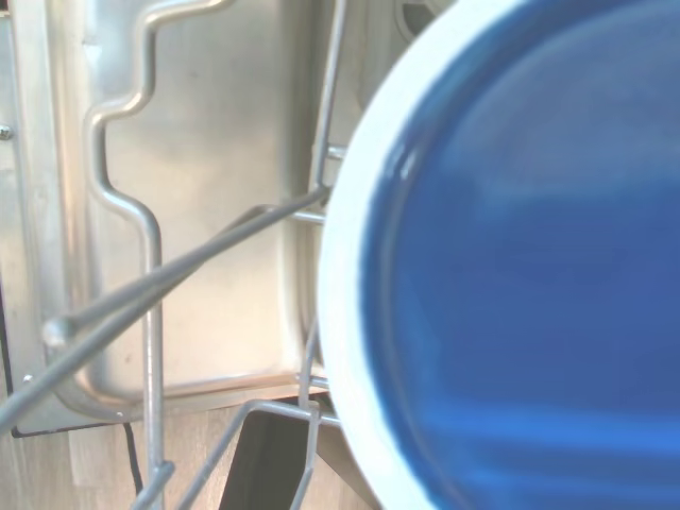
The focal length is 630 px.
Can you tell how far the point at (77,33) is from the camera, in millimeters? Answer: About 253 millimeters
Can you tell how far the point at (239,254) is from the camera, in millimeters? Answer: About 296 millimeters
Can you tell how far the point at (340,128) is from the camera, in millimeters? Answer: About 294 millimeters
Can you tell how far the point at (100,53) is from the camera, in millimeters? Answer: About 256 millimeters
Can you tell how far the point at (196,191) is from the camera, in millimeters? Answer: About 282 millimeters
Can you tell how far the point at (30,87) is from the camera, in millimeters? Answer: About 263 millimeters
